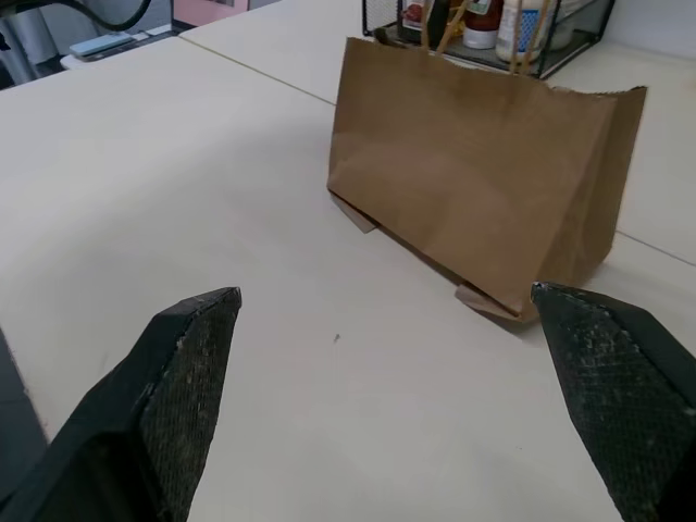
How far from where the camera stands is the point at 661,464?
2.42 inches

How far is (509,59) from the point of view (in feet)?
1.853

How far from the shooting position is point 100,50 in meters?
1.105

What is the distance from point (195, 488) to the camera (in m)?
0.072

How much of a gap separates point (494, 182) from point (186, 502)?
24.0 cm

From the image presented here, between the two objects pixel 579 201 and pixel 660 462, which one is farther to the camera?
pixel 579 201

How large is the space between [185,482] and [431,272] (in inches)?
10.32

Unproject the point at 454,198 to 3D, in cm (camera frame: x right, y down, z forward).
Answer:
(7.3, -4.3, 28.2)

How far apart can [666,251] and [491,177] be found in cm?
15.2

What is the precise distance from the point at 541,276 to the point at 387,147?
0.466ft

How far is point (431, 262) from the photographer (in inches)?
12.59

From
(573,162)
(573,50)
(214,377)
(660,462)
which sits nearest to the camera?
(660,462)

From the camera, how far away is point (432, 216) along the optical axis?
297 mm

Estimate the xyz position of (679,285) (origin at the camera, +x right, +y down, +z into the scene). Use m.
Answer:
(0.221, 0.014, 0.280)

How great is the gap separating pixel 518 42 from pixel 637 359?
0.587m

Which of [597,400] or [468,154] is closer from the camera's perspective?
[597,400]

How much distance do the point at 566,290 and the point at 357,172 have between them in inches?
10.55

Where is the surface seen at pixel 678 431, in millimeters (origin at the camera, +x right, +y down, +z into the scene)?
(47, 23, 59)

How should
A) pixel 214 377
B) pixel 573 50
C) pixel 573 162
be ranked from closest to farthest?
pixel 214 377
pixel 573 162
pixel 573 50

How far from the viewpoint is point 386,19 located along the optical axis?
0.682 metres

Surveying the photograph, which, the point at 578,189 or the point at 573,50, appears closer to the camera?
the point at 578,189

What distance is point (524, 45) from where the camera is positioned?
1.790 feet

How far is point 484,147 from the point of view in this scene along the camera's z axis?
0.260m
